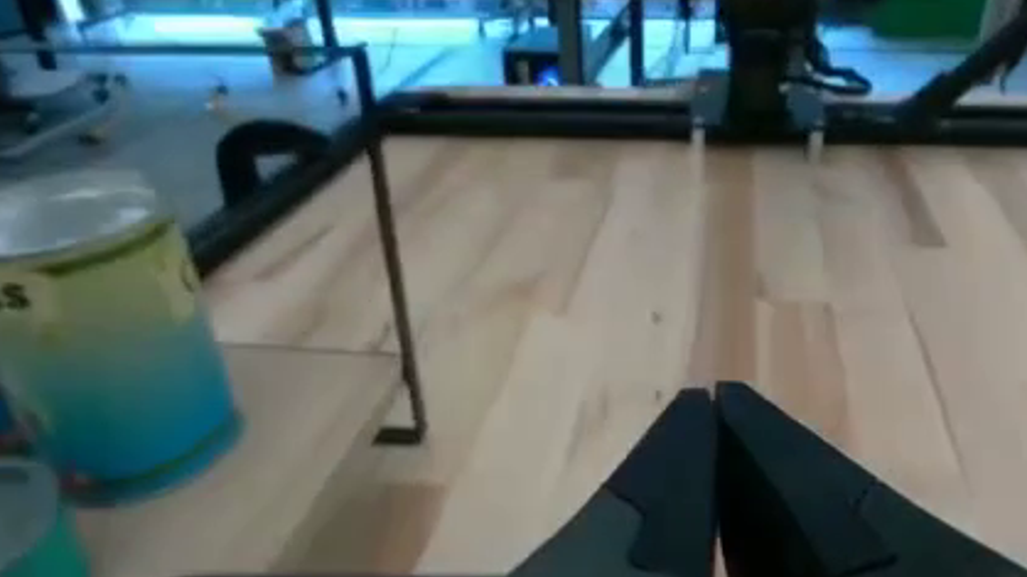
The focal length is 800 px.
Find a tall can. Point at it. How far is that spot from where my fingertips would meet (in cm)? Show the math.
Where the fingertips would meet: at (708, 419), depth ~ 11.0 cm
Tall can: at (62, 251), depth ~ 23.6 cm
Ahead = object depth - fingertip depth = 23.6 - 11.0 = 12.6 cm
Right of the fingertips ~ -18.1 cm
Down from the fingertips ~ -2.8 cm
Total distance = sqrt(ahead**2 + right**2 + down**2) = sqrt(12.6**2 + (-18.1)**2 + (-2.8)**2) = 22.2 cm
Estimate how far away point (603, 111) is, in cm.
79.8
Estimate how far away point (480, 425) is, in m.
0.383
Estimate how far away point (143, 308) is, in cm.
25.6
